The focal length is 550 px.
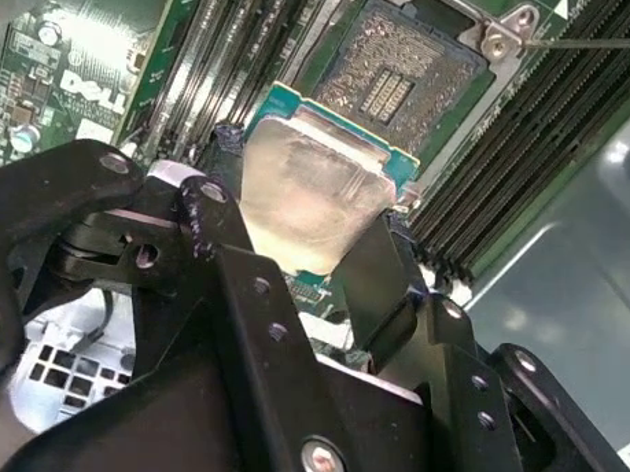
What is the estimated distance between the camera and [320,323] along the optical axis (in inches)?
10.90

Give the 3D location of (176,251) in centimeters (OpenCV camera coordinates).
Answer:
(-2.7, 0.3, 10.5)

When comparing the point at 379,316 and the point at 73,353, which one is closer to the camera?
the point at 379,316

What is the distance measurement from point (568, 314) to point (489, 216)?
0.052 meters

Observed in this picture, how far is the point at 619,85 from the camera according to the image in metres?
0.212

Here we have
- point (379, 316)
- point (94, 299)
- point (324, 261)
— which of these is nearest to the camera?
point (379, 316)

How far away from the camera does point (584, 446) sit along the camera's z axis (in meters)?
0.099

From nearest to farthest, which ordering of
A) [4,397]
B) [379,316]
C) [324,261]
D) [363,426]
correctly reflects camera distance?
[4,397]
[363,426]
[379,316]
[324,261]

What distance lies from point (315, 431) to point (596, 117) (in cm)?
19.8

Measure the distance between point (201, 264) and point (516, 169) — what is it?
0.570 ft

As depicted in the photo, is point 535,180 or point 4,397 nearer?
point 4,397

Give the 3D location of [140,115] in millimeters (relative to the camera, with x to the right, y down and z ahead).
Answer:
(-62, -43, 189)

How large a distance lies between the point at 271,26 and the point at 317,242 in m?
0.085

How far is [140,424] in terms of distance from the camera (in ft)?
0.201

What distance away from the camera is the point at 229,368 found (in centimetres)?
7.3

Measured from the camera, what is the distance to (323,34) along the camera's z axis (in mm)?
194

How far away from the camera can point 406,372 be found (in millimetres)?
109

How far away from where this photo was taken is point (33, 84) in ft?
0.648

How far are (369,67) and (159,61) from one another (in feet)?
0.247

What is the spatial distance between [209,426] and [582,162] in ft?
0.703

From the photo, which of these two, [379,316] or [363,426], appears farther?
[379,316]

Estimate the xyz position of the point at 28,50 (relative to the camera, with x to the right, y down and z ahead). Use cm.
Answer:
(-10.6, -6.9, 19.1)

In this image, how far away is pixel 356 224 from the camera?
0.502ft
